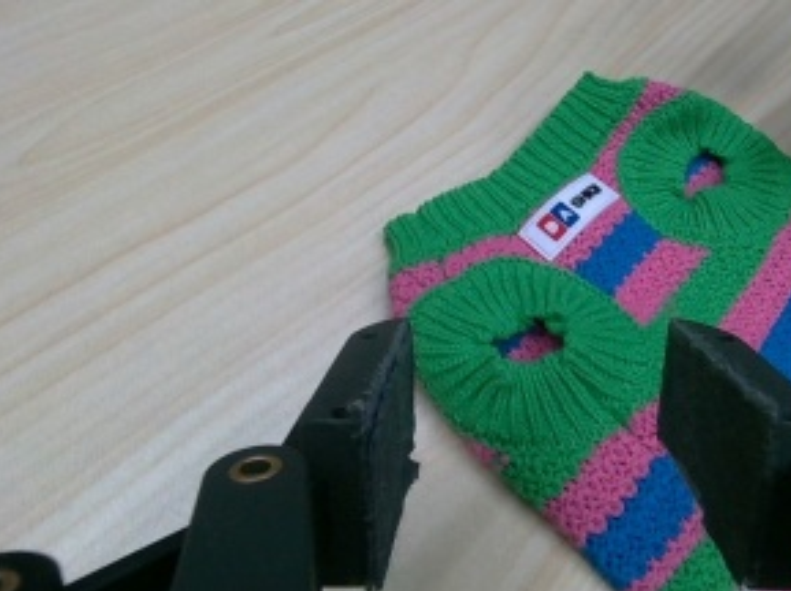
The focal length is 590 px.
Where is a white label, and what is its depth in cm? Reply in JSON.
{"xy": [587, 198], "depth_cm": 19.4}
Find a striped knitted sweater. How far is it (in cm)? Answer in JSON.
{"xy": [647, 220], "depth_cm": 19.5}
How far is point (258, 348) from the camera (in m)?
0.165
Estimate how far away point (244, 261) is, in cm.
17.8
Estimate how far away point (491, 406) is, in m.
0.155
